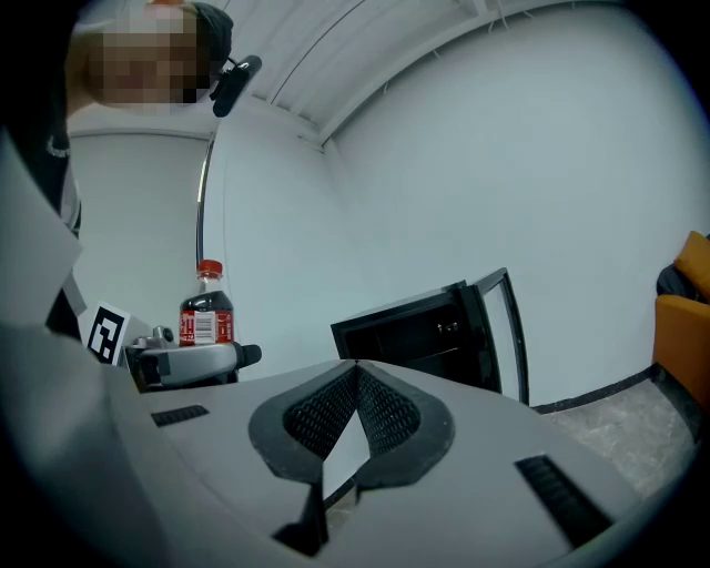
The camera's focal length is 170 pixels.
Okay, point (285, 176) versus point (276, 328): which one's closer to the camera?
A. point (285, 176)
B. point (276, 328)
B. point (276, 328)
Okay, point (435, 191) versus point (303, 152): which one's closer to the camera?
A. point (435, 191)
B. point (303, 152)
A. point (435, 191)
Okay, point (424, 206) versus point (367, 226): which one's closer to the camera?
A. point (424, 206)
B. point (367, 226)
A. point (424, 206)
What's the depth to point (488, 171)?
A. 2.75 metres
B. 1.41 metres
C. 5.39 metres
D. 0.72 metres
D. 0.72 metres
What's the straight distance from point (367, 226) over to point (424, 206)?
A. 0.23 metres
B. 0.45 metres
B. 0.45 metres
